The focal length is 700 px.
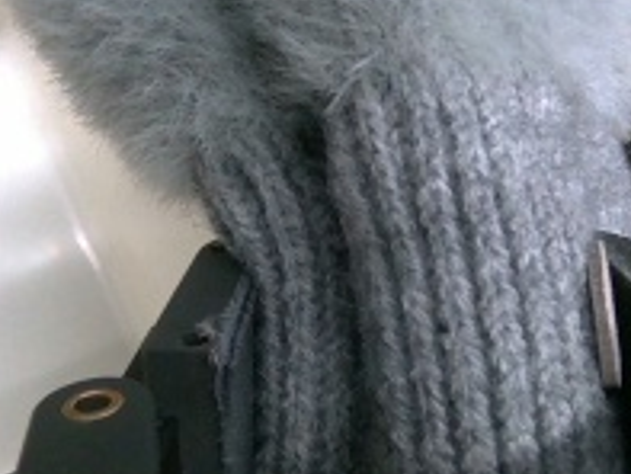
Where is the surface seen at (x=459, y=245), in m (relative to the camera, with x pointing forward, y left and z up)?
(0.078, -0.016, -0.001)

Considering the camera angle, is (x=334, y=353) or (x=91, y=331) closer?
(x=334, y=353)

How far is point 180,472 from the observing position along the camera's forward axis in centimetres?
7.4

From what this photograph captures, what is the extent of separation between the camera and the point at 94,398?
0.069 m

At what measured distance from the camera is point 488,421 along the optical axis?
7.3 cm

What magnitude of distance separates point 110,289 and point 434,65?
0.191 meters

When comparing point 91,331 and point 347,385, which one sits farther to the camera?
point 91,331

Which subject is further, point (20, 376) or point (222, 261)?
point (20, 376)

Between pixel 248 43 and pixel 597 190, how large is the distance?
0.161 ft

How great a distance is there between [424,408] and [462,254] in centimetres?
1.8

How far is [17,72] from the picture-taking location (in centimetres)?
27.0

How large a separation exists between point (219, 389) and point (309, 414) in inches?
0.53

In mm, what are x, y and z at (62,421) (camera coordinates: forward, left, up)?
(65, 23, -17)

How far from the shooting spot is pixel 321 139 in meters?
0.088

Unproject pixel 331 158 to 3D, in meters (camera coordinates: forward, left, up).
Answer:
(0.083, -0.002, 0.009)

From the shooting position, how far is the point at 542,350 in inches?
2.97

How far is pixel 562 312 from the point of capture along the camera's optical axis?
77 millimetres

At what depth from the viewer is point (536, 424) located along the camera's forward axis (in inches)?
2.90

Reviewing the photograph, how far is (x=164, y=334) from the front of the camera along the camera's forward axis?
7.5 cm

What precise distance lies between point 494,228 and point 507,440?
2.3cm

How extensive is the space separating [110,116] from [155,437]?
1.75 inches
